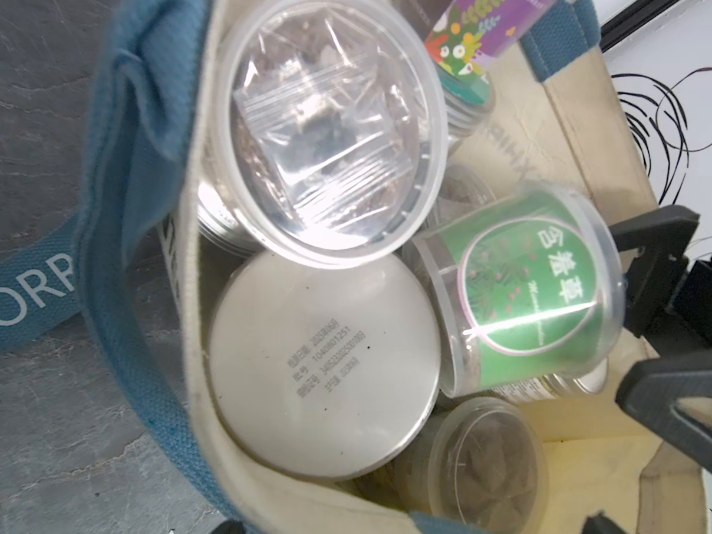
- How wide should I open the fingers to get around the green-labelled jar?
- 7.4 centimetres
